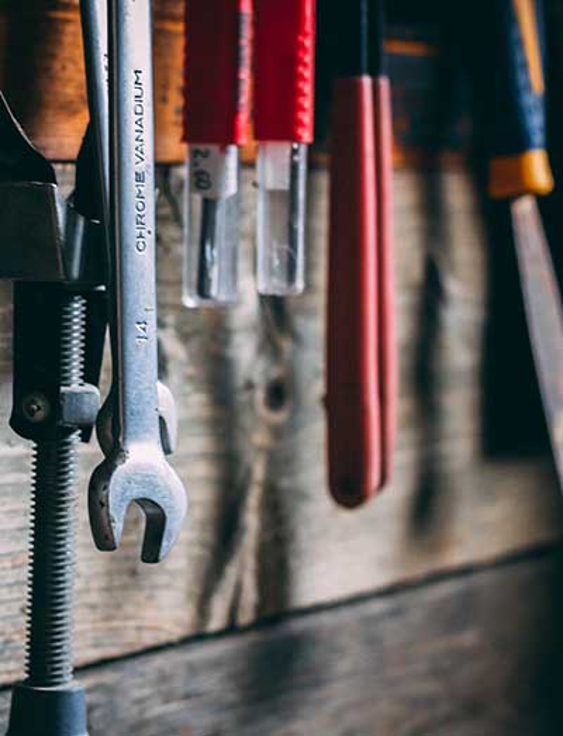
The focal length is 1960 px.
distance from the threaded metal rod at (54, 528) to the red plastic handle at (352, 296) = 14.1 cm
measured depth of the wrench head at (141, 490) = 57.2 cm
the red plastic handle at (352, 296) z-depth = 66.6 cm
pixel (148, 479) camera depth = 57.3 cm
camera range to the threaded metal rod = 58.8 cm
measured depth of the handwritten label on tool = 63.1 cm
